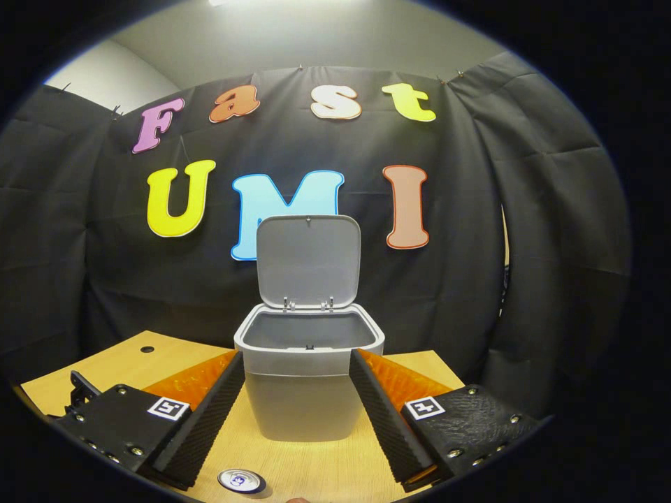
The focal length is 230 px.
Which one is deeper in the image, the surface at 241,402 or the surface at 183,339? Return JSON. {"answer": "surface at 183,339"}
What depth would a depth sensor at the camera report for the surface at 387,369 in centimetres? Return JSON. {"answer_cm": 11.8}
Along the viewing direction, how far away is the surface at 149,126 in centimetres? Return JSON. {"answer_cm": 56.7}
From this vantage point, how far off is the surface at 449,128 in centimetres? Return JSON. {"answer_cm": 63.4}
